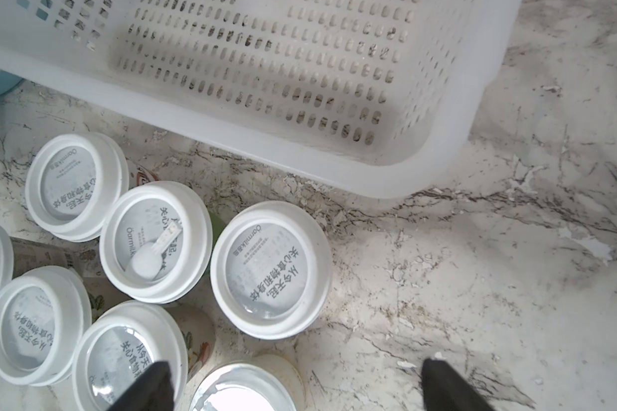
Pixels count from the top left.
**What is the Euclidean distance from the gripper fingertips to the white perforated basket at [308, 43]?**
24.6 cm.

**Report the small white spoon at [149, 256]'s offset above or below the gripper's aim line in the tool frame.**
3.9 cm down.

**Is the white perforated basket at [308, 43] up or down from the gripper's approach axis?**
Up.

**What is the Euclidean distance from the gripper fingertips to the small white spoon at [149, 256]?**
14.5 cm.

